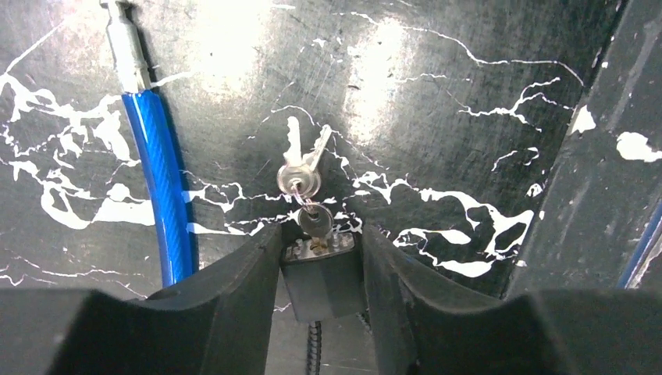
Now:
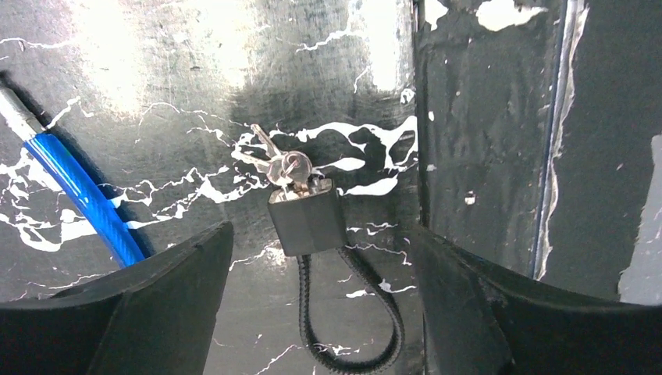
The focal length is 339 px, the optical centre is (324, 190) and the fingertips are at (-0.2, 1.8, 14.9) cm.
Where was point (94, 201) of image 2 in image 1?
[169, 187]
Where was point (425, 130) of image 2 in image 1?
[532, 227]
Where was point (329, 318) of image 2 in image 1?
out of view
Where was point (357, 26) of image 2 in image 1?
[522, 110]
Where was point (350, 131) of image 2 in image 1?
[471, 205]
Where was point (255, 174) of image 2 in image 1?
[360, 217]
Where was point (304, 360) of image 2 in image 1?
out of view
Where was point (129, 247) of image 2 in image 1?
[183, 253]
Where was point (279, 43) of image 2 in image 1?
[446, 97]
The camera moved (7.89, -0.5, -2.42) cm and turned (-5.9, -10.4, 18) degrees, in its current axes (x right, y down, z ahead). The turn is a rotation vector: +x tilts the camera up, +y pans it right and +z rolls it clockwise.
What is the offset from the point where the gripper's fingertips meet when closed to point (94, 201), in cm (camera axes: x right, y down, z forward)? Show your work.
Match in image 1: (169, 187)
Lens distortion: small
With the camera's turn undone = (169, 187) rotated by (5.9, 10.4, -18) degrees = (238, 190)
Parallax in x = 238 - 94 = 144 px
Pixels from centre = 238 - 324 = -86 px
Depth = (focal length * move right - pixels from centre * move ahead) / parallax = (339 * 7.89 - (-86) * (-2.42)) / 144 = (2674.71 - 208.12) / 144 = 2466.59 / 144 = 17.1 cm
Right of the camera ≈ -11.8 cm
Down from the camera ≈ 0.5 cm
Offset = (right, down, depth) - fingertips = (-11.8, 0.5, 17.1) - (-0.2, 1.8, 14.9) = (-11.6, -1.3, 2.2) cm
Between the fingers? no
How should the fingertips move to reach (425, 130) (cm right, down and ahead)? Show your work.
Match in image 1: (532, 227)
Lens distortion: small
With the camera's turn undone = (532, 227) rotated by (5.9, 10.4, -18) degrees = (625, 109)
Parallax in x = 625 - 425 = 200 px
Pixels from centre = 625 - 324 = 301 px
Depth = (focal length * move right - pixels from centre * move ahead) / parallax = (339 * 7.89 - 301 * (-2.42)) / 200 = (2674.71 - (-728.42)) / 200 = 3403.13 / 200 = 17.0 cm
Right of the camera = (x - centre x) * depth / focal length = (425 - 324) * 17.0 / 339 = 5.1 cm
Down from the camera = (y - centre y) * depth / focal length = (130 - 190) * 17.0 / 339 = -3.0 cm
Offset = (right, down, depth) - fingertips = (5.1, -3.0, 17.0) - (-0.2, 1.8, 14.9) = (5.3, -4.8, 2.1) cm
Between the fingers? no
